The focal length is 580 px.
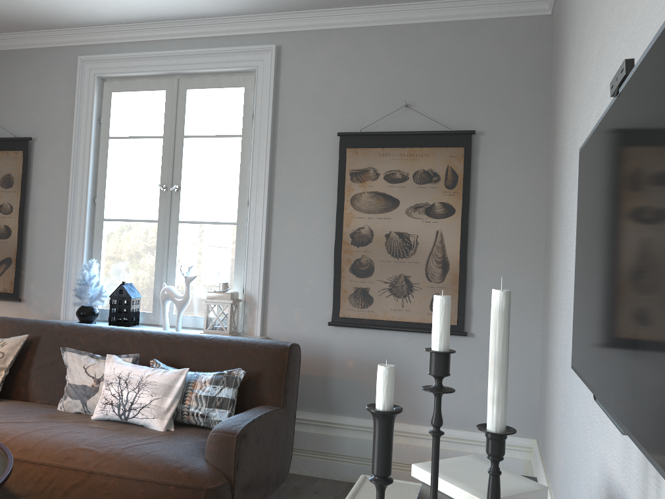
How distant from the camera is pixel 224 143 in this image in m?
3.73

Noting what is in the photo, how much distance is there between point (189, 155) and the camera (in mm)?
3790

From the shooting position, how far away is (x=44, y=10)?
145 inches

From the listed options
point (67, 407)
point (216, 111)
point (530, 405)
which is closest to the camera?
point (67, 407)

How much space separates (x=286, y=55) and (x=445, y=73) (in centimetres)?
99

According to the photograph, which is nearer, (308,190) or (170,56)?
(308,190)

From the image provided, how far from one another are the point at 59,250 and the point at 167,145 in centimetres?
105

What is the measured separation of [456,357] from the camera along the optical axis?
324 centimetres

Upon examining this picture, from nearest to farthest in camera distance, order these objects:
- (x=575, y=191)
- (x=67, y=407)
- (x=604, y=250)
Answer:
(x=604, y=250)
(x=575, y=191)
(x=67, y=407)

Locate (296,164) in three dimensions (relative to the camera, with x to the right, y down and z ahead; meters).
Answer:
(-0.22, -0.52, 3.54)

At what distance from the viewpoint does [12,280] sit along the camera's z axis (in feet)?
13.2

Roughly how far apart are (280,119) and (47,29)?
5.97ft

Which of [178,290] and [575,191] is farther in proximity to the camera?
[178,290]

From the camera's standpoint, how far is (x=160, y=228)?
382 cm

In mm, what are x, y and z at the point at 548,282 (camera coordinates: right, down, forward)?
(1044, 157, 2814)

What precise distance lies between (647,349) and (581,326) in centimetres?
65

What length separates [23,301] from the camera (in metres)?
4.03

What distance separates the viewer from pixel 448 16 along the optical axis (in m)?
3.31

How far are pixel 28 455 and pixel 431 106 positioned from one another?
263 cm

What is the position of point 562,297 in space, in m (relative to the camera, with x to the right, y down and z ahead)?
(0.88, 0.18, 2.25)

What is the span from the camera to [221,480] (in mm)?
2277

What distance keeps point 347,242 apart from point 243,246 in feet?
2.28

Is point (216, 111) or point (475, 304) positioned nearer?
point (475, 304)
